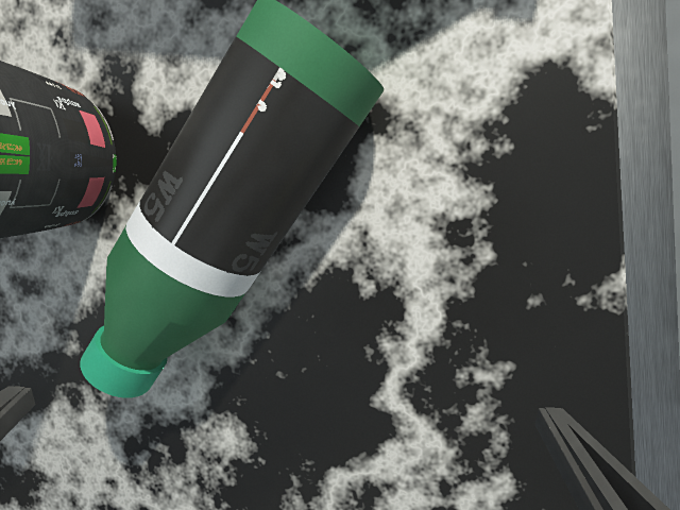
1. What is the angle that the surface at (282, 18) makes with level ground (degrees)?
13 degrees
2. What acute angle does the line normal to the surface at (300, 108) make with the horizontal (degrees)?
61 degrees
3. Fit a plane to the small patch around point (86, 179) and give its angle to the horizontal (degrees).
86 degrees
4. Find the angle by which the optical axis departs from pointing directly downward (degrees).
14 degrees
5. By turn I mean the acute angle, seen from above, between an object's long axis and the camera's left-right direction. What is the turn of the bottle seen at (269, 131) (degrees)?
54 degrees
